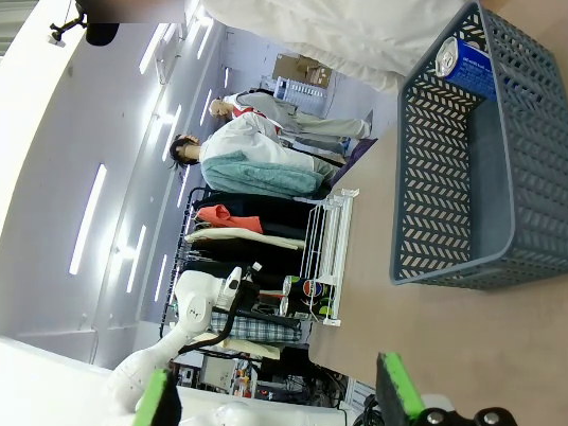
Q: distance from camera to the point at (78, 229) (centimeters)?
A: The camera is 258.7 cm from the point at (78, 229).
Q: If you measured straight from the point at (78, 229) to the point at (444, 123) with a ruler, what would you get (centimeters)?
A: approx 272.0 cm
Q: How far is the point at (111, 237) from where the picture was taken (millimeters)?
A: Somewhere near 3194 mm.
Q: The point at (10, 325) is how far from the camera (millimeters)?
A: The point at (10, 325) sits about 1780 mm away.
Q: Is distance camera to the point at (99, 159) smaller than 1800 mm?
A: nope
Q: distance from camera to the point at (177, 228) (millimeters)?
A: The point at (177, 228) sits about 5193 mm away.
